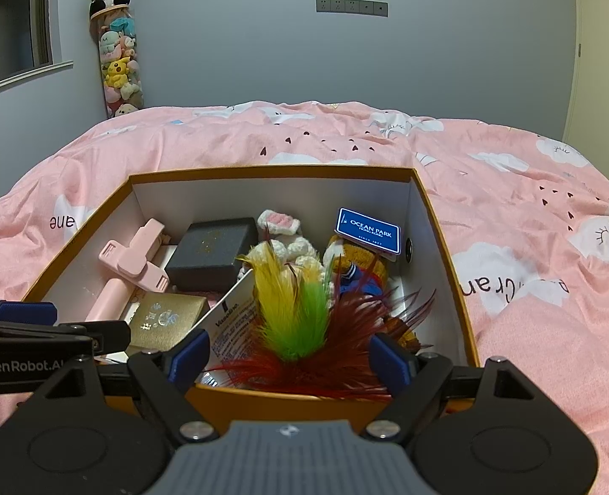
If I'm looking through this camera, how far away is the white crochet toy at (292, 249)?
about 27.4 cm
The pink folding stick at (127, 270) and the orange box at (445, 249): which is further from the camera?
the pink folding stick
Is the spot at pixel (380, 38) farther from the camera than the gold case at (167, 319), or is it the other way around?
the spot at pixel (380, 38)
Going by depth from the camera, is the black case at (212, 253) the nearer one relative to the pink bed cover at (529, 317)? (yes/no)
no
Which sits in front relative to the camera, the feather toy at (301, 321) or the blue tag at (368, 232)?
the feather toy
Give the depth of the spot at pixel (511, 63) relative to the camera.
about 152.6 cm
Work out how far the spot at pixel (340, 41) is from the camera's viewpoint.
about 163.4 cm
